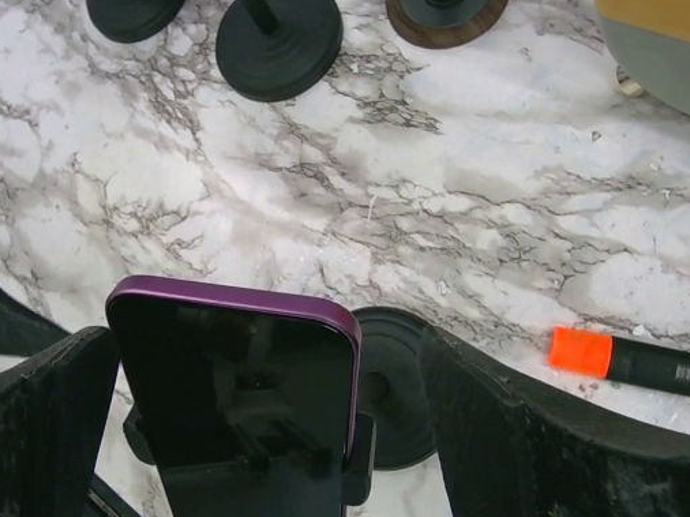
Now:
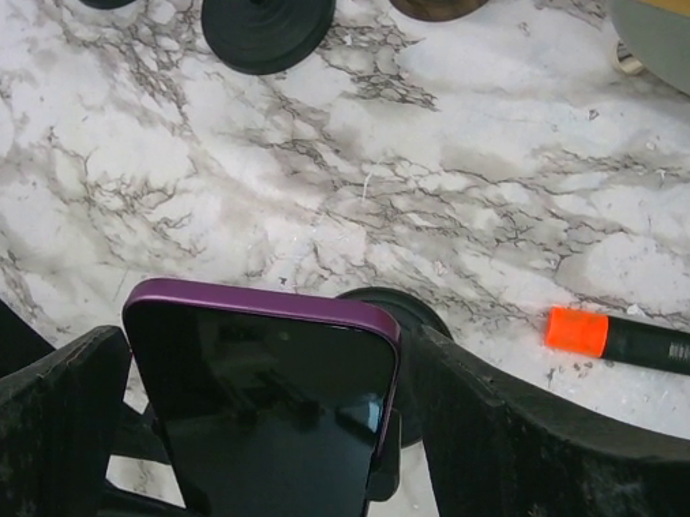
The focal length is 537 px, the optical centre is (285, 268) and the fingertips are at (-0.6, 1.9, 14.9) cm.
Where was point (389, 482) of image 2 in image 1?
[360, 484]
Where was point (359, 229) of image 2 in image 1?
[364, 250]
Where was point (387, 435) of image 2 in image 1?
[356, 436]
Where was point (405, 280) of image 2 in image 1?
[409, 300]
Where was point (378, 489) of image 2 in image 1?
[350, 491]
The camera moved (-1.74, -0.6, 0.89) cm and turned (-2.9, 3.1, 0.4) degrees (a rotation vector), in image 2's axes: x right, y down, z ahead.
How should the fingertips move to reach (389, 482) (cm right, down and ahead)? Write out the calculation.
In image 1: (360, 484)
Lens distortion: small
Without the rotation = (360, 484) rotated by (2.9, -3.1, -0.4) degrees = (331, 451)
Parallax in x = 331 - 389 = -58 px
Pixels from centre = 331 - 285 = 46 px
Depth = (focal length * move right - pixels from centre * move ahead) / parallax = (537 * (-1.74) - 46 * 0.89) / (-58) = (-934.38 - 40.94) / (-58) = -975.32 / (-58) = 16.8 cm
Right of the camera = (x - centre x) * depth / focal length = (389 - 285) * 16.8 / 537 = 3.3 cm
Down from the camera = (y - centre y) * depth / focal length = (482 - 268) * 16.8 / 537 = 6.7 cm
From the fingertips = (right, down, depth) - fingertips = (3.3, 6.7, 16.8) - (-0.6, 1.9, 14.9) = (3.9, 4.8, 1.9) cm
Between the fingers? no
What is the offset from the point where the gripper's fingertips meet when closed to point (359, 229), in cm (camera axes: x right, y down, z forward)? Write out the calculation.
In image 1: (364, 250)
Lens distortion: small
Without the rotation = (364, 250) rotated by (2.9, -3.1, -0.4) degrees = (334, 222)
Parallax in x = 334 - 359 = -25 px
Pixels from centre = 334 - 285 = 49 px
Depth = (focal length * move right - pixels from centre * move ahead) / parallax = (537 * (-1.74) - 49 * 0.89) / (-25) = (-934.38 - 43.61) / (-25) = -977.99 / (-25) = 39.1 cm
Right of the camera = (x - centre x) * depth / focal length = (359 - 285) * 39.1 / 537 = 5.4 cm
Down from the camera = (y - centre y) * depth / focal length = (229 - 268) * 39.1 / 537 = -2.8 cm
From the fingertips = (right, down, depth) - fingertips = (5.4, -2.8, 39.1) - (-0.6, 1.9, 14.9) = (6.0, -4.7, 24.2) cm
Between the fingers? no
